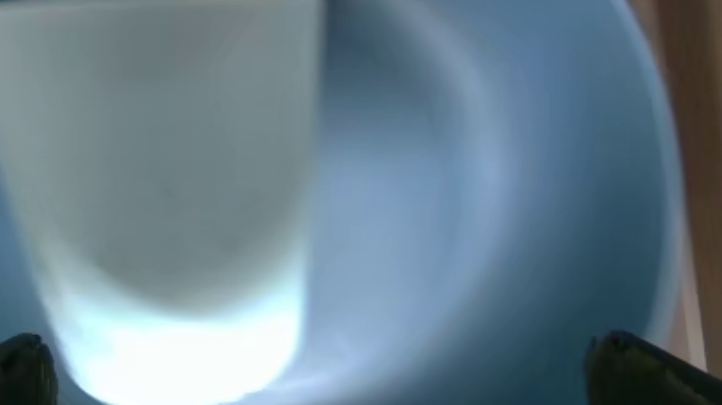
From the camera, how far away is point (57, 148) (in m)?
0.099

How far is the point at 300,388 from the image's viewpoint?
0.612 feet

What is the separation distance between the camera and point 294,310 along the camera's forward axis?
134 mm

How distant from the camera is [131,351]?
0.115m

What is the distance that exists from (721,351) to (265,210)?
202 millimetres

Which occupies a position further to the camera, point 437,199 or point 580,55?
point 437,199

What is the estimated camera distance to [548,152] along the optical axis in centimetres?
17.9

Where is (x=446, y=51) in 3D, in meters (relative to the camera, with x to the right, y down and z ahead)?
(0.026, -0.047, 0.179)

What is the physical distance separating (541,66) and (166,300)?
12.2 centimetres

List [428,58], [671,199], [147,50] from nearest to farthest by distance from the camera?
[147,50], [671,199], [428,58]

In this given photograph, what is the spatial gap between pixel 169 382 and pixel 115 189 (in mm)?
43

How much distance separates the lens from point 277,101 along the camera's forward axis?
0.111m

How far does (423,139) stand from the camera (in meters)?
0.187

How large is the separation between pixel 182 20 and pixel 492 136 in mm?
117

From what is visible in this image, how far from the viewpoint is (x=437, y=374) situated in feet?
0.638

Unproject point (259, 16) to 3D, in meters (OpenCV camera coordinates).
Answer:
(-0.019, -0.034, 0.102)

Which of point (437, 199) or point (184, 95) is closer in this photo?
point (184, 95)

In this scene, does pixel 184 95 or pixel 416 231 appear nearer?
pixel 184 95

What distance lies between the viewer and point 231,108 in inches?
4.11

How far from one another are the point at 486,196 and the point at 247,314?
0.101 metres

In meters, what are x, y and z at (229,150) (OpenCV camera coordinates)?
(-0.025, -0.010, 0.107)

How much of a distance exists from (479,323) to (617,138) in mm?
73

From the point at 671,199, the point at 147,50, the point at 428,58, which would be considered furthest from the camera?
the point at 428,58
